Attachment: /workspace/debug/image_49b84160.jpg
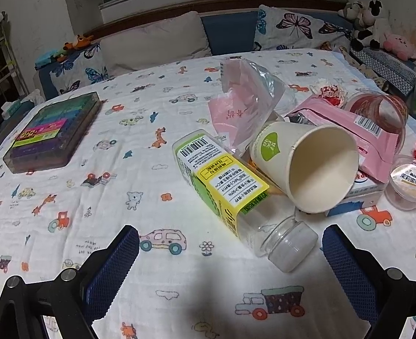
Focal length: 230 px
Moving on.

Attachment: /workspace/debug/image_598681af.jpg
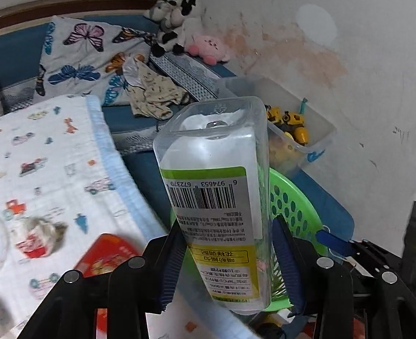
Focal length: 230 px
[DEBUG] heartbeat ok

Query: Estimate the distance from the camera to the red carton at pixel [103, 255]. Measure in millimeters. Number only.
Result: 195
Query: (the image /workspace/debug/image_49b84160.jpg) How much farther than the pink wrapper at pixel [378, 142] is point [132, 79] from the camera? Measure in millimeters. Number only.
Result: 383
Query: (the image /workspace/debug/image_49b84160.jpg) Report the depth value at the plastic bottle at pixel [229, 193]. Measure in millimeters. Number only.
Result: 175
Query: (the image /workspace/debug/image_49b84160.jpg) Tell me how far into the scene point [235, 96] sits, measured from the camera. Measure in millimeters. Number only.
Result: 235
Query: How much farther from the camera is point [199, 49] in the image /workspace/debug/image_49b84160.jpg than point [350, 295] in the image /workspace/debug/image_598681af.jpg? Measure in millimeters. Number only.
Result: 1042
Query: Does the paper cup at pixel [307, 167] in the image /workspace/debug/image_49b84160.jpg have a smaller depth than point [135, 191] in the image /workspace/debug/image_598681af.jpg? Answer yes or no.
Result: Yes.
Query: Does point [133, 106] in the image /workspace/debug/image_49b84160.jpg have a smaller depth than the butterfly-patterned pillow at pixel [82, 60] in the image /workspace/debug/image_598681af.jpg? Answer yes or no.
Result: Yes.
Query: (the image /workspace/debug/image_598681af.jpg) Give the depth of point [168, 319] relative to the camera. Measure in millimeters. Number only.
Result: 215
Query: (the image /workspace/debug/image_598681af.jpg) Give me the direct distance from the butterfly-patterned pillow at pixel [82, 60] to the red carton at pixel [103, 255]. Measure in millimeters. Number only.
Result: 1003
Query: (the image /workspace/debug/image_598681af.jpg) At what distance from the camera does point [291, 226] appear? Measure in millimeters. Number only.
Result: 420
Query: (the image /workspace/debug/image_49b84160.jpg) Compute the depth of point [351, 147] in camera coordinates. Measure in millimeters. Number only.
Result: 151
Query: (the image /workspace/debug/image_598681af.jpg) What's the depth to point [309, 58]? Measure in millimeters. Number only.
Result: 772
